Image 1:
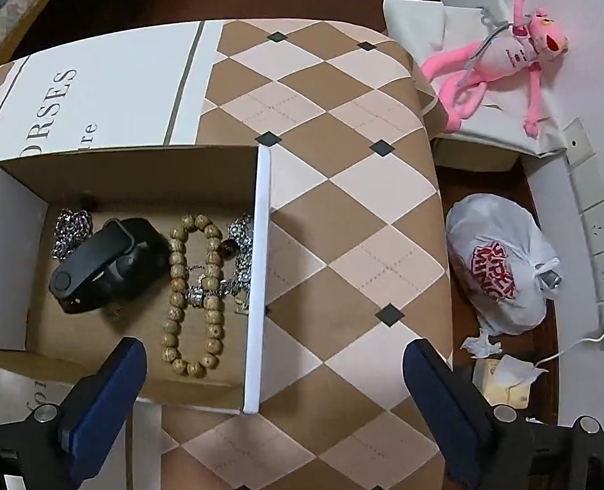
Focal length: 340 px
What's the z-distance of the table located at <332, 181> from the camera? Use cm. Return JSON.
{"estimate_cm": 22.9}
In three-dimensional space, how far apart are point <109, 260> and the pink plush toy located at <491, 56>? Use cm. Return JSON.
{"estimate_cm": 74.9}
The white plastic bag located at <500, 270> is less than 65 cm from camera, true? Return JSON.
{"estimate": true}
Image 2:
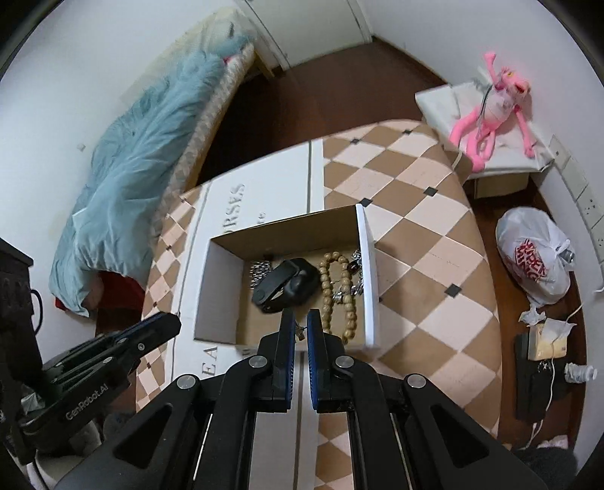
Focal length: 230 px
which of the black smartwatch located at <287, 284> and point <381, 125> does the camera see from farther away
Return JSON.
{"estimate": "point <381, 125>"}
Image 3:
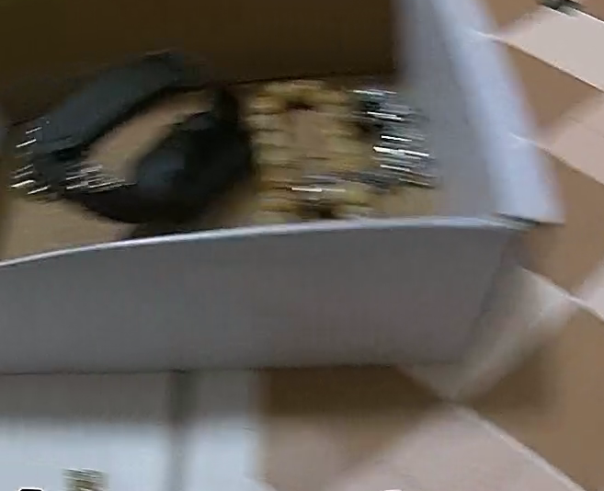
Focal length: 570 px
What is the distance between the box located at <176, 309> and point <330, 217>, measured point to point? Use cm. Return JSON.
{"estimate_cm": 7.0}
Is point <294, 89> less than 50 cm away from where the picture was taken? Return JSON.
{"estimate": true}
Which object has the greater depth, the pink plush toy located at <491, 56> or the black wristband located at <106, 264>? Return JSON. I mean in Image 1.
{"estimate": "pink plush toy"}
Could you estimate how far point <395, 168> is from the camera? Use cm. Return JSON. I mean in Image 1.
{"estimate_cm": 23.5}
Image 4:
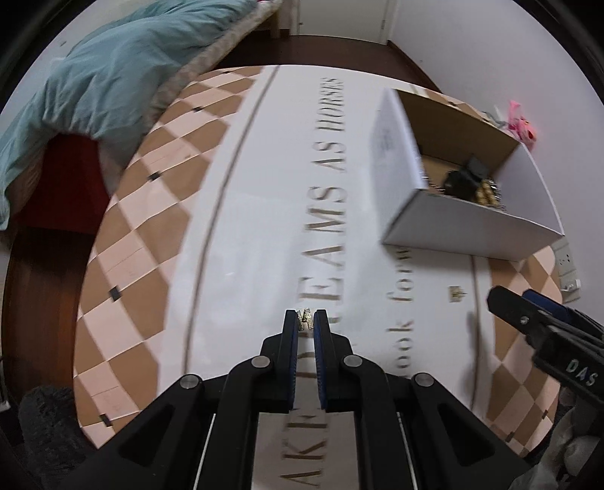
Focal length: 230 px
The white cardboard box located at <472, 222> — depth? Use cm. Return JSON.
{"estimate_cm": 12.0}
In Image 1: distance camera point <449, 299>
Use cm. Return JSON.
{"estimate_cm": 21.4}
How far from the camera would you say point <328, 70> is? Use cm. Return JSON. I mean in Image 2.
{"estimate_cm": 137.9}
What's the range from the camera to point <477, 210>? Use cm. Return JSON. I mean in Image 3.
{"estimate_cm": 12.7}
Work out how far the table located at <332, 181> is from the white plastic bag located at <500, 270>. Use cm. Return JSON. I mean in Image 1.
{"estimate_cm": 41.5}
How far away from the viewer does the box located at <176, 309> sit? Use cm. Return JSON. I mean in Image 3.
{"estimate_cm": 12.0}
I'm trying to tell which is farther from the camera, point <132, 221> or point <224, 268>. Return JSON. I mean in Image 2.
{"estimate": "point <132, 221>"}
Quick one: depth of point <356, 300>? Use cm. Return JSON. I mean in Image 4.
{"estimate_cm": 15.4}
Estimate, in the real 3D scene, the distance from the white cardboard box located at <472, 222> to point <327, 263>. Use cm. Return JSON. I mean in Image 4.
{"estimate_cm": 10.6}
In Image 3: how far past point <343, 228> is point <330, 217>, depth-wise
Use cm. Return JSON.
{"estimate_cm": 8.3}
